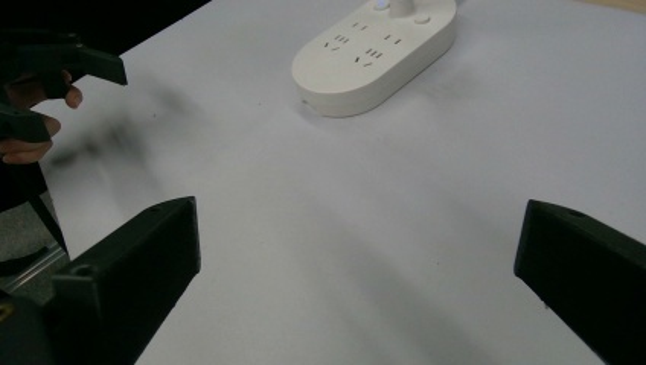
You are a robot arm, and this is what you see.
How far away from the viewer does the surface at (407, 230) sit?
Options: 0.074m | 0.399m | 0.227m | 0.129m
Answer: 0.227m
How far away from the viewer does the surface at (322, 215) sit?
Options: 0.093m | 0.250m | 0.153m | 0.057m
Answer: 0.250m
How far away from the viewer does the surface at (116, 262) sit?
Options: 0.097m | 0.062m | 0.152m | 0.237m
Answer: 0.062m
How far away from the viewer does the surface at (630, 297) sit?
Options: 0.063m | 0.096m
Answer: 0.063m
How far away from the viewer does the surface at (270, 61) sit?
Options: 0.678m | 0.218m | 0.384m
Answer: 0.384m
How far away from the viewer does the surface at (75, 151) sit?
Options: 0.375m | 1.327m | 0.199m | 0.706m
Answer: 0.375m
